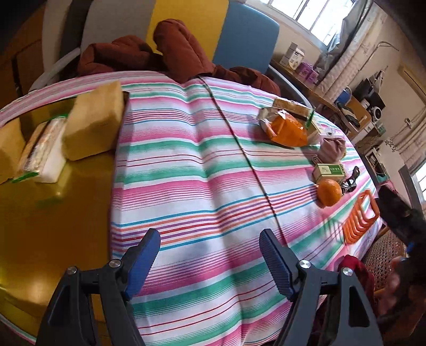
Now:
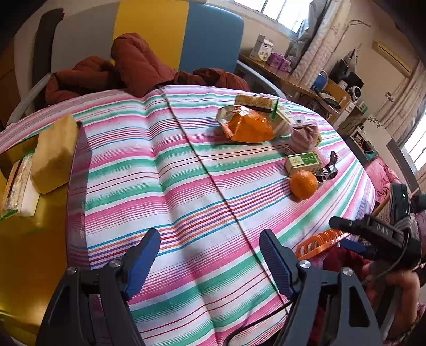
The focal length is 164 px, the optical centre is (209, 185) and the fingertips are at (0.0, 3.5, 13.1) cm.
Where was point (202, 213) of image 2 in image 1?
[245, 204]
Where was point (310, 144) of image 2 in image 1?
[338, 156]
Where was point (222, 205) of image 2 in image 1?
[263, 199]
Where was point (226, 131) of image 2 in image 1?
[270, 131]
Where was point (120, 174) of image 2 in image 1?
[164, 153]
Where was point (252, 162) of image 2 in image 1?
[288, 164]
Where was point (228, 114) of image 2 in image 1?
[270, 115]
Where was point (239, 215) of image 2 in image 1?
[276, 211]
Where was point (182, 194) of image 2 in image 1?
[227, 183]
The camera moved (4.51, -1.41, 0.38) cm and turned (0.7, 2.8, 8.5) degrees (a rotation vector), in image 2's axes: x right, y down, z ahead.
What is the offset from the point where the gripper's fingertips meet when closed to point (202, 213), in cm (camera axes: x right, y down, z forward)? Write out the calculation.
Same point in image 1: (245, 204)
Lens distortion: small
Without the rotation = (245, 204) rotated by (-0.7, -2.8, -8.5) degrees = (239, 201)
Parallax in x = 239 - 202 = 37 px
Pixels from centre = 239 - 209 = 30 px
Depth = (focal length * move right - pixels from centre * move ahead) / parallax = (164 * 4.51 - 30 * 0.38) / 37 = (739.64 - 11.4) / 37 = 728.24 / 37 = 19.7 cm
Right of the camera = (x - centre x) * depth / focal length = (202 - 209) * 19.7 / 164 = -0.8 cm
Down from the camera = (y - centre y) * depth / focal length = (213 - 185) * 19.7 / 164 = 3.4 cm
Offset = (right, down, depth) - fingertips = (-0.8, 3.4, 19.7) - (0.0, 3.5, 13.1) = (-0.8, -0.1, 6.6) cm
Between the fingers? no
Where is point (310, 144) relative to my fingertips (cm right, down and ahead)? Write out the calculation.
Same point in image 1: (338, 156)
Lens distortion: too large to triangulate
Depth by eye ~ 27.0 cm
Right of the camera ~ 19.8 cm
Down from the camera ~ -8.2 cm
Offset = (right, down, depth) - fingertips = (19.8, -8.2, 27.0) - (0.0, 3.5, 13.1) = (19.8, -11.7, 13.9) cm
Between the fingers? no
